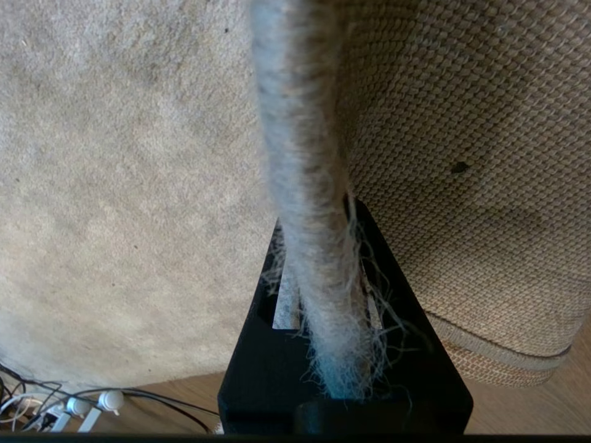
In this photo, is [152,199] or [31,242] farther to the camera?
[31,242]

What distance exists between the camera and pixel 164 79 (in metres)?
0.259

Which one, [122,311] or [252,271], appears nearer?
[252,271]

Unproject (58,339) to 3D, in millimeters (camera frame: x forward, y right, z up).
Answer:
(715, -432, -216)

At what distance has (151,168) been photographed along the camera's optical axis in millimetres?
325

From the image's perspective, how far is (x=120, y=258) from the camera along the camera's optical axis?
1.458 ft

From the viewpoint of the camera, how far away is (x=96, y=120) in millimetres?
304

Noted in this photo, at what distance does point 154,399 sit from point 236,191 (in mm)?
671

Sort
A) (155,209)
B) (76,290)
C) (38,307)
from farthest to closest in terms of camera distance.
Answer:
(38,307)
(76,290)
(155,209)

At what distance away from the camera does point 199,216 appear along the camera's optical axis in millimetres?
351

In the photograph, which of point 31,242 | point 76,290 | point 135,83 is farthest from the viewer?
point 76,290

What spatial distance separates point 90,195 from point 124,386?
0.569m

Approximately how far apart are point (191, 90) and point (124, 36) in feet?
0.163

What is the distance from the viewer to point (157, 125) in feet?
0.949

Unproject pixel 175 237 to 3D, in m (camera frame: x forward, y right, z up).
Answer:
(0.384, -0.116, -0.016)

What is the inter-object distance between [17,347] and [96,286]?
0.503m

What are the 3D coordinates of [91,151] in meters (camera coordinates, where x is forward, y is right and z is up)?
(0.331, -0.171, 0.059)

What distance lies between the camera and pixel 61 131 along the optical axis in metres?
0.324

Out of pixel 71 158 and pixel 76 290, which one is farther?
pixel 76 290

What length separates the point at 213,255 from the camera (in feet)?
1.268

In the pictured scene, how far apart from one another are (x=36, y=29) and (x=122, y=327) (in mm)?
441

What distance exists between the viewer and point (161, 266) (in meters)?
0.431

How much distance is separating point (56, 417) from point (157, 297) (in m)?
0.886
